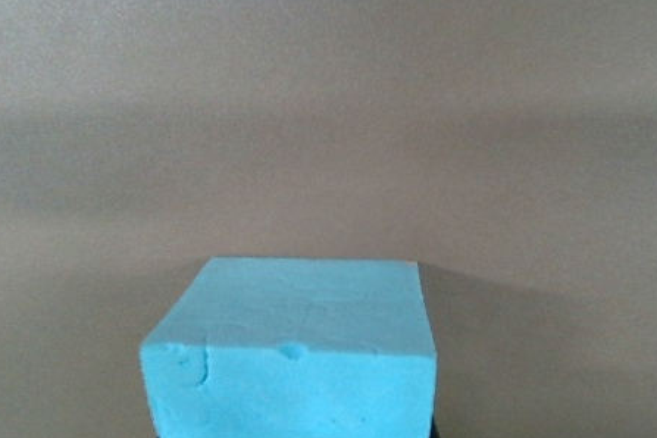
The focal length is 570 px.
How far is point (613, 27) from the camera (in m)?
0.138
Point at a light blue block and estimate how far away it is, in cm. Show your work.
Pixel: (291, 368)
Edge pixels: (152, 414), (431, 420)
Span in the image = sqrt((431 - 152)^2 + (420 - 414)^2) = 279 px
Real span ≈ 6.0 cm
Depth = focal length * real span / span in the image = 570 * 6.0 / 279 = 12.3 cm
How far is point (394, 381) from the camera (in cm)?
11.6
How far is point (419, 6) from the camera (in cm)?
14.0
